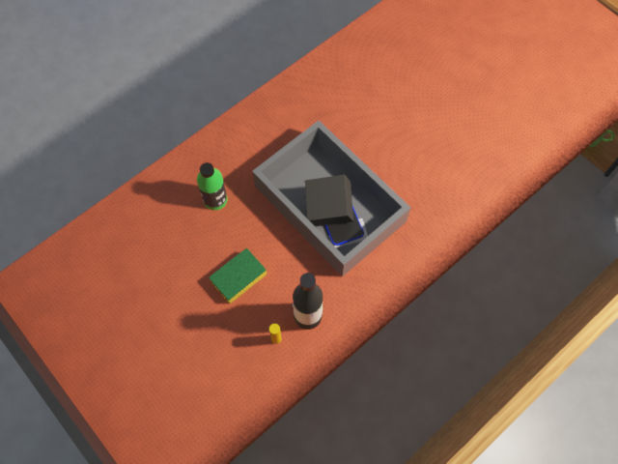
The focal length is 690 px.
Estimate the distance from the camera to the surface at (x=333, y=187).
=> Roughly 1.50 m from the viewpoint.
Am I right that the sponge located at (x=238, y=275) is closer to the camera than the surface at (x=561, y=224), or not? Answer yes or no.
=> yes
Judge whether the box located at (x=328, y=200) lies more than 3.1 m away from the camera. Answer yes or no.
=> no
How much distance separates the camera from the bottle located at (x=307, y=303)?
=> I'd say 1.32 m.
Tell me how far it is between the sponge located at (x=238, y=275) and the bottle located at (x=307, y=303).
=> That's roughly 0.23 m.
